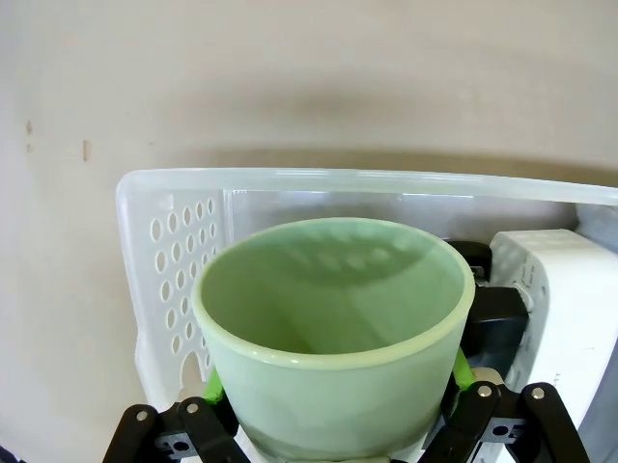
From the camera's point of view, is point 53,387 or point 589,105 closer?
point 589,105

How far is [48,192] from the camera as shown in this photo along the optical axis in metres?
0.18

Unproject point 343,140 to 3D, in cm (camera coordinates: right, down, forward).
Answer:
(1.6, -4.8, 16.7)

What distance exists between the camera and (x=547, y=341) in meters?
0.11

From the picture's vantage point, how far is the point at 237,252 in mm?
112

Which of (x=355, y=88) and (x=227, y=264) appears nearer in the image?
(x=227, y=264)

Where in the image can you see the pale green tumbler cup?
[333, 333]

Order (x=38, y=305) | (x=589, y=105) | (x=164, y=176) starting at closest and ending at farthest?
(x=164, y=176) < (x=589, y=105) < (x=38, y=305)

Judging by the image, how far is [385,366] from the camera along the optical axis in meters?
0.07

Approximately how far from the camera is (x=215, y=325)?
7.9 centimetres

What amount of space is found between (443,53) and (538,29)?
0.07m

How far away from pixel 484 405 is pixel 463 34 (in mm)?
168

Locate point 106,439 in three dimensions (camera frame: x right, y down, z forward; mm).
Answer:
(-187, 186, 245)

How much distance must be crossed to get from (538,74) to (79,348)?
35.3cm

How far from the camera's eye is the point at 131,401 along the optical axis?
22.5cm

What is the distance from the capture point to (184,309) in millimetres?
139

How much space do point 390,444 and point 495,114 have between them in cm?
16.0

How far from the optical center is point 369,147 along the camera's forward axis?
16.7 cm
